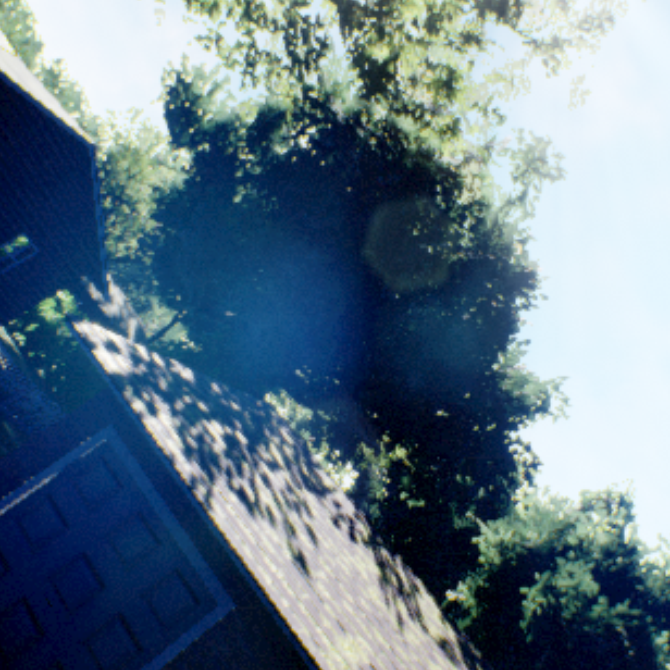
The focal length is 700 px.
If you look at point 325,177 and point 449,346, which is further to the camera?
point 449,346

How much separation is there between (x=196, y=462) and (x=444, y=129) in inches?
358

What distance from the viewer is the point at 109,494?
10476 mm

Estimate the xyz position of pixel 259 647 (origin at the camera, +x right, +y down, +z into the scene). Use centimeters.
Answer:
(-95, 406, 910)

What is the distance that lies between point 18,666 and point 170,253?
29.5 meters

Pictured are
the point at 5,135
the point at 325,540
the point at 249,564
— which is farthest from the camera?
the point at 5,135

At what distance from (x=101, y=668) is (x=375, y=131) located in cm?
3054

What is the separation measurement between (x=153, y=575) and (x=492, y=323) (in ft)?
106

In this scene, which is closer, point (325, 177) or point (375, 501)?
point (325, 177)

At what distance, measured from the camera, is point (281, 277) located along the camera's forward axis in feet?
125

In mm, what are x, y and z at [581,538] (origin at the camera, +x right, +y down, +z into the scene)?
(16060, 13180, 44116)

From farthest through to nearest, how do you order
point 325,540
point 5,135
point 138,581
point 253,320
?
point 253,320 > point 5,135 > point 325,540 > point 138,581

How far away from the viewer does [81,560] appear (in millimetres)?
10018

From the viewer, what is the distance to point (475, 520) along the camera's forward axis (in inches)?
2645

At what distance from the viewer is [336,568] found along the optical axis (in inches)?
422

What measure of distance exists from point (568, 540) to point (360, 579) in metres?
38.7

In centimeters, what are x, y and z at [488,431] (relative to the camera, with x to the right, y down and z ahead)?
(910, 571, 4042)

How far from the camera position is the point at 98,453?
1084 cm

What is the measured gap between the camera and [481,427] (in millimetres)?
39517

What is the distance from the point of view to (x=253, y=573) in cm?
827

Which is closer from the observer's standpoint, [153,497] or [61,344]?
[153,497]

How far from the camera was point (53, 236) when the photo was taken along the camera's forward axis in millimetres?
23707

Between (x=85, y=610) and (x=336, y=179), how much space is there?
26.4 meters
